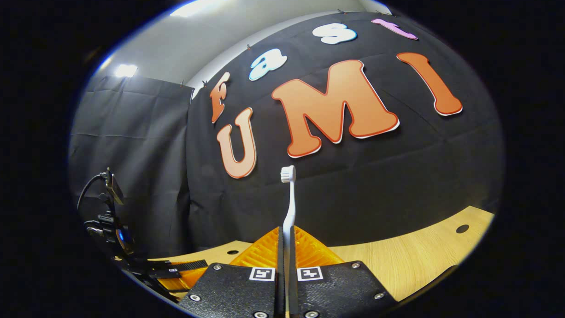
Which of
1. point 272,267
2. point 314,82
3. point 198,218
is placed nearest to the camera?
point 272,267

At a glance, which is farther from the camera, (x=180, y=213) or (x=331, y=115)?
(x=180, y=213)

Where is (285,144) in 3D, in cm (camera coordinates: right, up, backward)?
(0.9, 5.6, -49.9)

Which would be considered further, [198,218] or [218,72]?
[218,72]

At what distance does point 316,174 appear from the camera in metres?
0.44

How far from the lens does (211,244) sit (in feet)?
2.37

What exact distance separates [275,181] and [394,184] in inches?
15.47

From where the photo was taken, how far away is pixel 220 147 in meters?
0.76

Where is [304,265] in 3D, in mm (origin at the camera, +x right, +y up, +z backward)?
(14, -78, -71)

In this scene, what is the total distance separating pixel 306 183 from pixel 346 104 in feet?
0.99

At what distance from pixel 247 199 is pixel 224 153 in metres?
0.29

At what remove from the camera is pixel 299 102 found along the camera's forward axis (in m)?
0.46

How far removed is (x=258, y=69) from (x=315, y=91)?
1.250 ft

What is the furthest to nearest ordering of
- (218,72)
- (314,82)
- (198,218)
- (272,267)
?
(218,72) > (198,218) > (314,82) > (272,267)

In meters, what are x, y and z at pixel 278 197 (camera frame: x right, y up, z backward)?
(-0.014, -0.158, -0.520)

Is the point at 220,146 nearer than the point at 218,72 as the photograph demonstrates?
Yes

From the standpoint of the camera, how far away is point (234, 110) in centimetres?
67.6

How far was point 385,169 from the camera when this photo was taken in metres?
0.32

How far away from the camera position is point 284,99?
0.49m

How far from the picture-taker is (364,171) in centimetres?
35.8

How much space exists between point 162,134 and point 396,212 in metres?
1.28

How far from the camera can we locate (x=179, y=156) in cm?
84.1

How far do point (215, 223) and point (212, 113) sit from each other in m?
0.78
